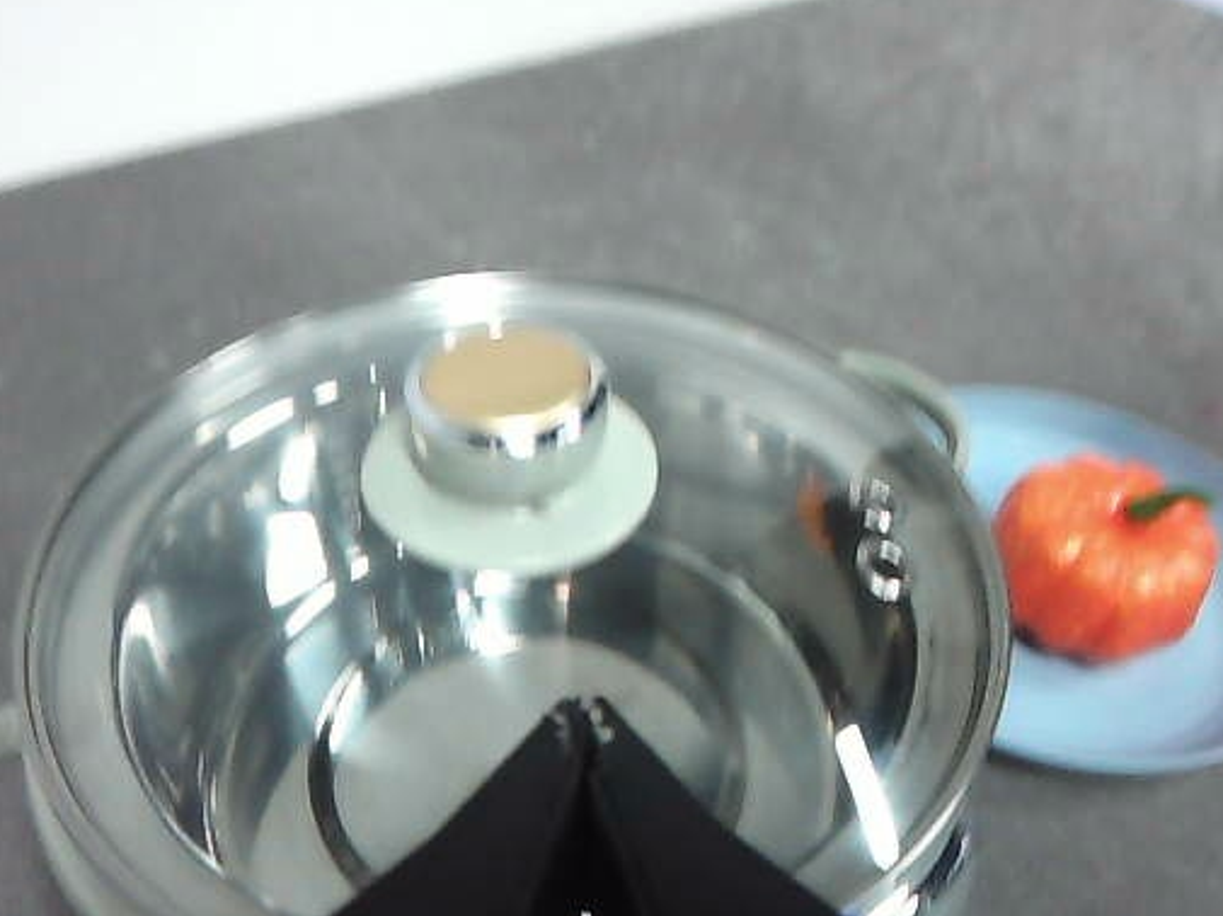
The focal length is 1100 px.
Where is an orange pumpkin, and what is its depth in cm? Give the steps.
Location: (1110, 553)
Edges: (1088, 453), (1131, 652)
Size in the image = sqrt((1131 - 1088)**2 + (652 - 453)**2) = 204 px
Physical size ~ 7.8 cm
Distance = focal length * physical size / size in the image = 1100 * 7.8 / 204 = 42.1 cm
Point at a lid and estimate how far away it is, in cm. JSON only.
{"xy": [282, 670], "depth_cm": 34.6}
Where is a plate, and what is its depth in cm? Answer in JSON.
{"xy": [1185, 706], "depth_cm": 40.5}
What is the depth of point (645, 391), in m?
0.351
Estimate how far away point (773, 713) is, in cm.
36.7
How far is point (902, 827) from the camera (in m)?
0.228
